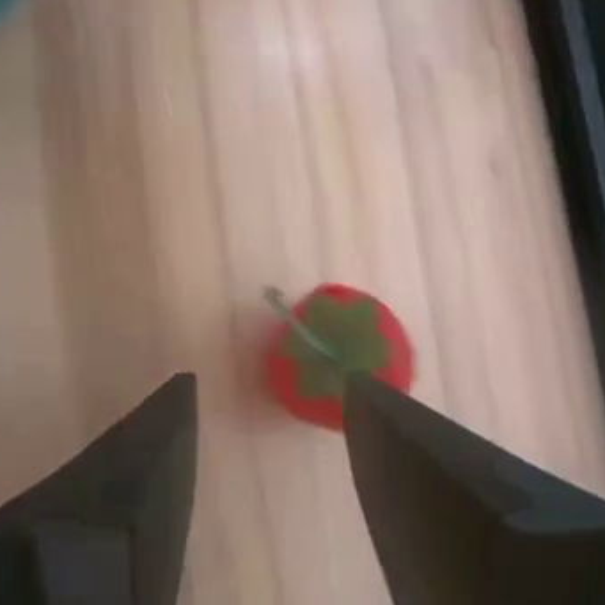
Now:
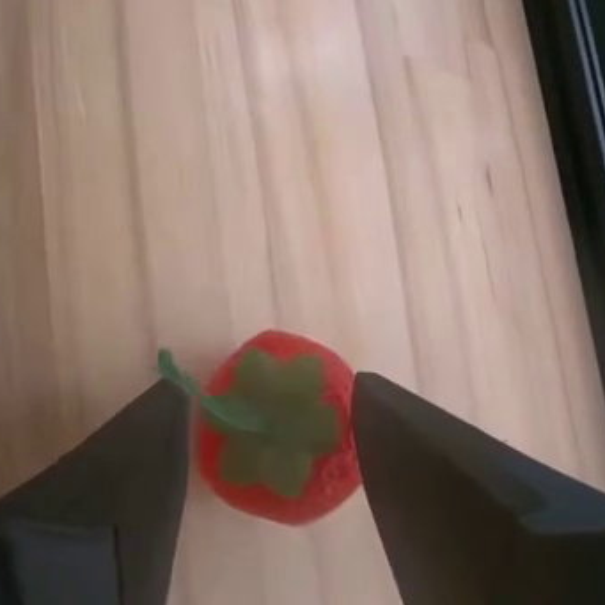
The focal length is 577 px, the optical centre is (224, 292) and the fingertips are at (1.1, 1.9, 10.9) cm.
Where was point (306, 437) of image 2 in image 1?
[365, 364]
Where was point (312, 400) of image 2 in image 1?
[369, 333]
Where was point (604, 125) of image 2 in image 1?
[595, 120]
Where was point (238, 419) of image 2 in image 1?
[316, 343]
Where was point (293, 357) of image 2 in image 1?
[353, 302]
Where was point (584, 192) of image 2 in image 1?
[579, 186]
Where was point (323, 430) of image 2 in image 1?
[380, 360]
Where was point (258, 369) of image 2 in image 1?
[325, 311]
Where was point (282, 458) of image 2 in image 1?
[345, 380]
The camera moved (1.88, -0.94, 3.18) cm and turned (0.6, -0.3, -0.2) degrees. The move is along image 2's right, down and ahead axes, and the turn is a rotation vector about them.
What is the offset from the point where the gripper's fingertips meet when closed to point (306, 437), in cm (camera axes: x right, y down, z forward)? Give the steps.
In image 1: (365, 364)
Lens distortion: small
With the camera's turn undone = (365, 364) rotated by (-0.6, 0.3, 0.2) degrees = (368, 371)
Parallax in y = 371 − 437 = -66 px
Pixels from centre = 371 − 292 = 79 px
Depth = (focal length × move down − pixels from centre × move ahead) / parallax = (577 × (-0.94) − 79 × 3.18) / (-66) = (-542.38 − 251.22) / (-66) = -793.6 / (-66) = 12.0 cm
Right of the camera = (x − centre x) × depth / focal length = (306 − 224) × 12.0 / 577 = 1.7 cm
Down from the camera = (y − centre y) × depth / focal length = (437 − 292) × 12.0 / 577 = 3.0 cm
From the fingertips = (right, down, depth) − fingertips = (1.7, 3.0, 12.0) − (1.1, 1.9, 10.9) = (0.6, 1.1, 1.1) cm
Between the fingers? maybe
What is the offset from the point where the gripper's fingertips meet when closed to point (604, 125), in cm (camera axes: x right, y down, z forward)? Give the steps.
In image 1: (595, 120)
Lens distortion: small
With the camera's turn undone = (595, 120) rotated by (-0.6, 0.3, 0.2) degrees = (599, 127)
Parallax in x = 599 − 604 = -5 px, too small to triangulate
Depth ≈ 26.6 cm
Right of the camera ≈ 17.8 cm
Down from the camera ≈ -7.8 cm
From the fingertips = (right, down, depth) − fingertips = (17.8, -7.8, 26.6) − (1.1, 1.9, 10.9) = (16.7, -9.7, 15.7) cm
Between the fingers? no
